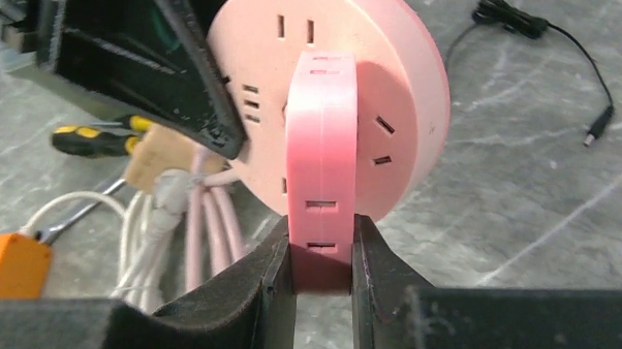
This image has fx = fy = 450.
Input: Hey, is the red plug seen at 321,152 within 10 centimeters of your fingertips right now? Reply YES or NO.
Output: YES
